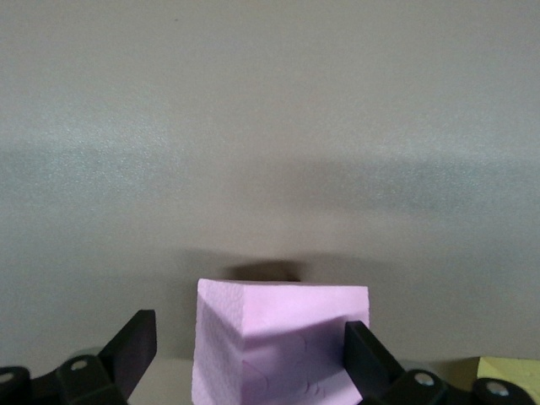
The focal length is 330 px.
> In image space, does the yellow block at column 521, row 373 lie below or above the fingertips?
Below
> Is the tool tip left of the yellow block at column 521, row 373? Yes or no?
Yes
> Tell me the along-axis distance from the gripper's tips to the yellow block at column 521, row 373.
Roughly 32 millimetres
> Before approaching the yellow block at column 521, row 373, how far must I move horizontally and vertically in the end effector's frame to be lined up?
Right by 163 millimetres, down by 43 millimetres
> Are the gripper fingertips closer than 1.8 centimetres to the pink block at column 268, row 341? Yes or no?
No
